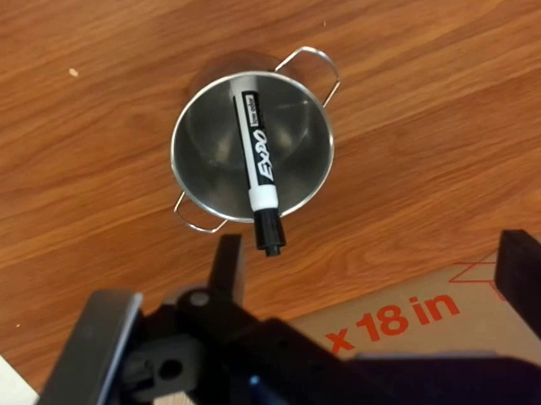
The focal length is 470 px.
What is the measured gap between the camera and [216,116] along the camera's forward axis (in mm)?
321

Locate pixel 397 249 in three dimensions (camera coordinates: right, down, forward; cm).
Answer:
(10.7, 4.0, 39.3)

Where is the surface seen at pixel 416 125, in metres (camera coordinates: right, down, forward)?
(0.107, -0.056, 0.340)

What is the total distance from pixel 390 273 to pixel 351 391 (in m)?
0.343

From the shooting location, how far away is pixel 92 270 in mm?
382

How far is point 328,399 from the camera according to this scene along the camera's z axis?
2.93 inches

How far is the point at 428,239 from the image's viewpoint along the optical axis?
39.0 cm

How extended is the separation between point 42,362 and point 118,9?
1.028ft

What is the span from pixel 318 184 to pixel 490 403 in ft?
0.667

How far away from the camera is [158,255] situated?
1.244ft

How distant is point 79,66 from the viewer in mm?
305

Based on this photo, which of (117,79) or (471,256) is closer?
(117,79)

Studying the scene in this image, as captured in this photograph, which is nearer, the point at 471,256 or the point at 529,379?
the point at 529,379

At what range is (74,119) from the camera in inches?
12.66

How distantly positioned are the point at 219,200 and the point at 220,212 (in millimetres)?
14

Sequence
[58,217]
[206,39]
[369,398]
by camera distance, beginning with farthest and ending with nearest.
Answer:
1. [58,217]
2. [206,39]
3. [369,398]

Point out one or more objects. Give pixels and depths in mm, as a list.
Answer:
- marker (257,148): 285 mm
- reddish-brown desk (457,104): 334 mm
- cup (298,168): 317 mm

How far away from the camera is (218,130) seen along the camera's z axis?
327 millimetres
